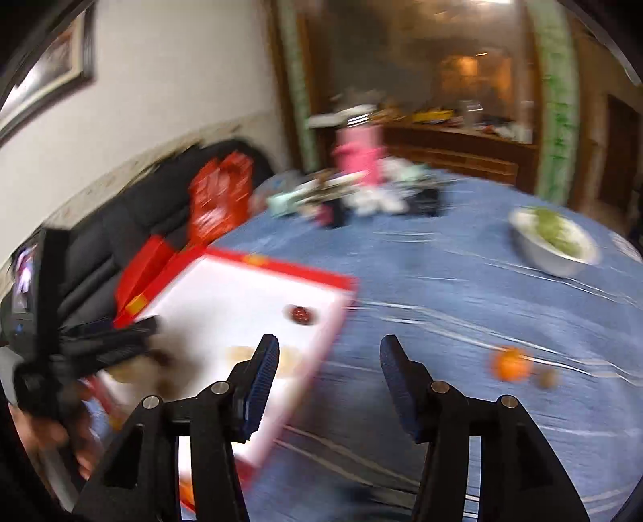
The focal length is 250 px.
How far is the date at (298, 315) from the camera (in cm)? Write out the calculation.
Real size: about 2.6 cm
Edge pixels: (289, 314), (315, 317)
Apparent size = sqrt((315 - 289)^2 + (317 - 314)^2) = 26 px
Depth = focal length * real size / apparent size = 250 * 2.6 / 26 = 25.0 cm
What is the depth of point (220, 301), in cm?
28.2
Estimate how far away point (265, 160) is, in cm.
134.4
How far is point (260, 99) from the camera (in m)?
1.392
